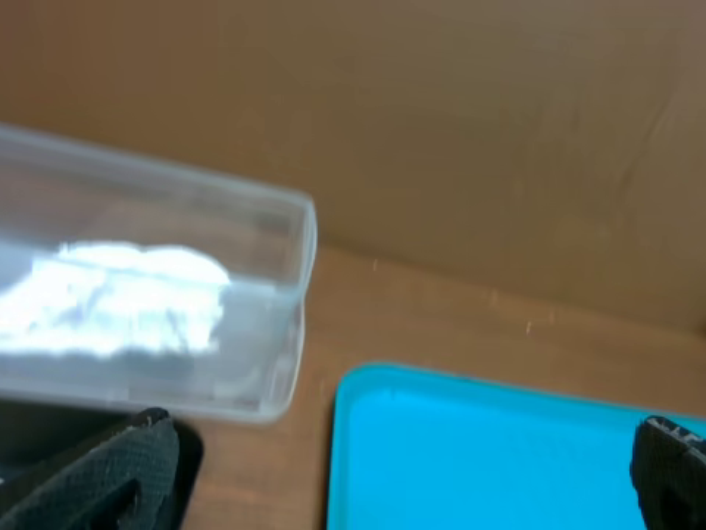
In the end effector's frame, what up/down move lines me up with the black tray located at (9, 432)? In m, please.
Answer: 0.117 down
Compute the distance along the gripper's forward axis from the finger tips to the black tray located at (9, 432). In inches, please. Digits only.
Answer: 4.5
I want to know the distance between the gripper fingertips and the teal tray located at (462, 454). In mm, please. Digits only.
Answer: 287
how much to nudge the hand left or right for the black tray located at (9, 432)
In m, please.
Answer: 0.211 to the left
